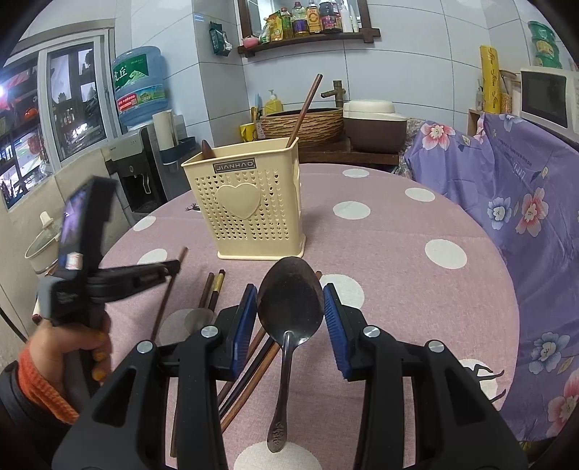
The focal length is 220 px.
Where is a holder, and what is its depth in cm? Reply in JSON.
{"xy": [250, 203], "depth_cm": 26.3}
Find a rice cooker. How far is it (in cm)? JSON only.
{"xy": [376, 127], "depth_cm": 62.8}
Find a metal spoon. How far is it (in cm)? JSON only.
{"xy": [290, 300], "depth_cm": 10.6}
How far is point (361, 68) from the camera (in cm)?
87.0
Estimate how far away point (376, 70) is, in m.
0.85
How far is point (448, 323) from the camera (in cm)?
18.2
